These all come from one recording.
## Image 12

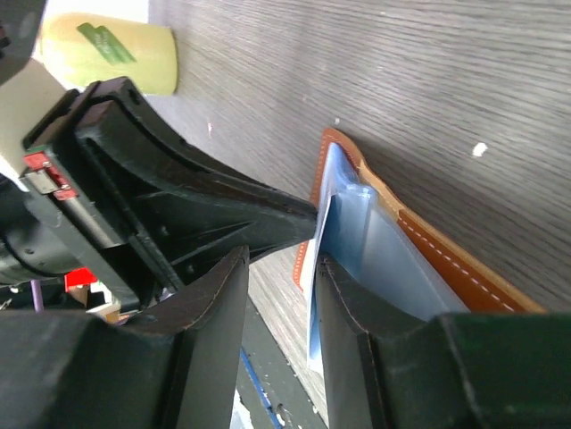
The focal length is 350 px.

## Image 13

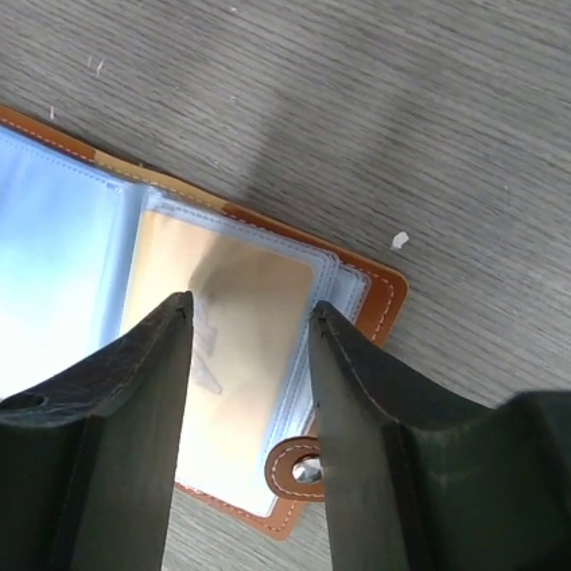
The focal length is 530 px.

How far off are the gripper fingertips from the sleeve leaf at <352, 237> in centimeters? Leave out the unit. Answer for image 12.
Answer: 3.2
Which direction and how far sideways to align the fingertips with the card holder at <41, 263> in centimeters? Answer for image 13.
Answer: left: 6.9
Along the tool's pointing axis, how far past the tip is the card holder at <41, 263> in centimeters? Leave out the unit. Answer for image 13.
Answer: 2.5
